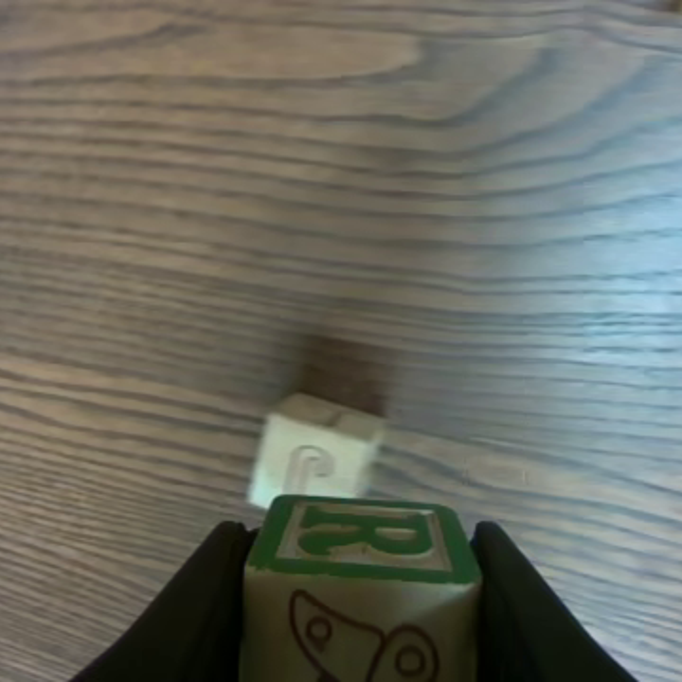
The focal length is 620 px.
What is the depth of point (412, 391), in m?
0.198
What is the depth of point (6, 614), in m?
0.239
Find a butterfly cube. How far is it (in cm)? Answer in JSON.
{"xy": [360, 569], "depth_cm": 7.6}
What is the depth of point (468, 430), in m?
0.195
